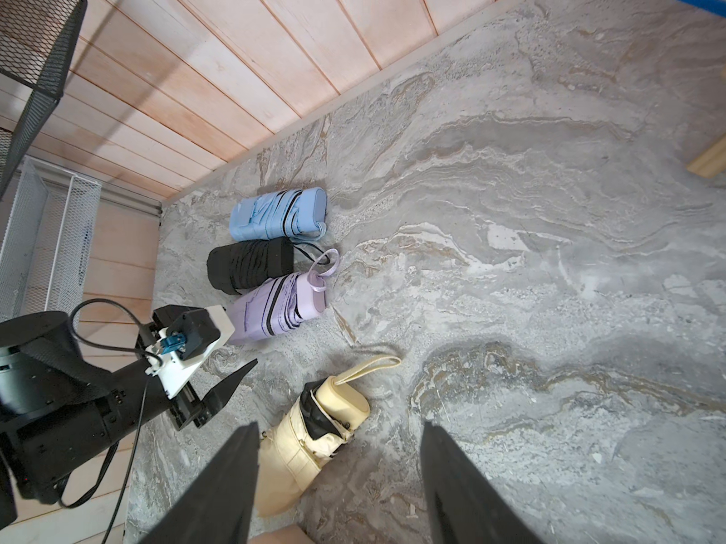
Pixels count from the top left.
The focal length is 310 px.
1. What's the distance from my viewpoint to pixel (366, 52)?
15.4 in
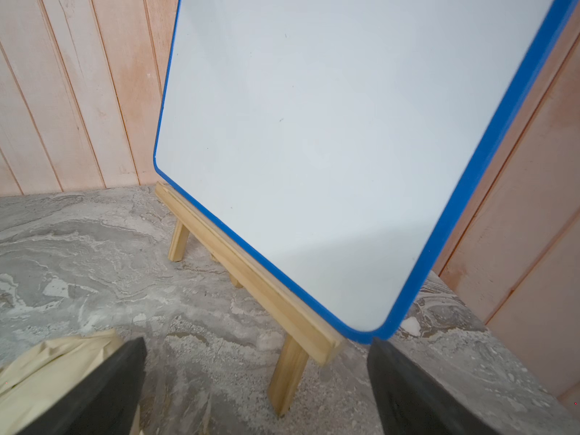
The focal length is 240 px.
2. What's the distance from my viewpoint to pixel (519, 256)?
11.9 in
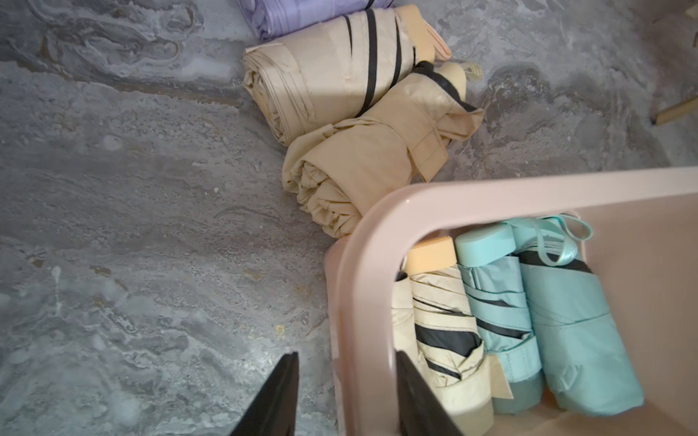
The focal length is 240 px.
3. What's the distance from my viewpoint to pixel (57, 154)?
6.2 in
